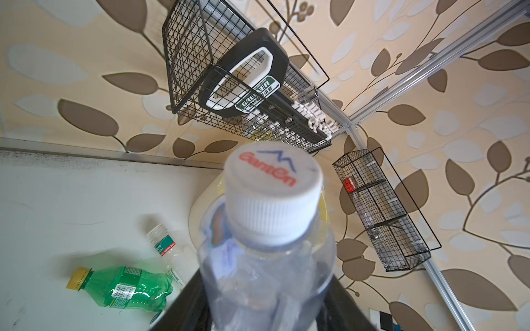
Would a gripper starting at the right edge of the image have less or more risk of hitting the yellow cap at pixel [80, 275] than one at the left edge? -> Less
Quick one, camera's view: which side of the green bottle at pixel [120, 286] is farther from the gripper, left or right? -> Left
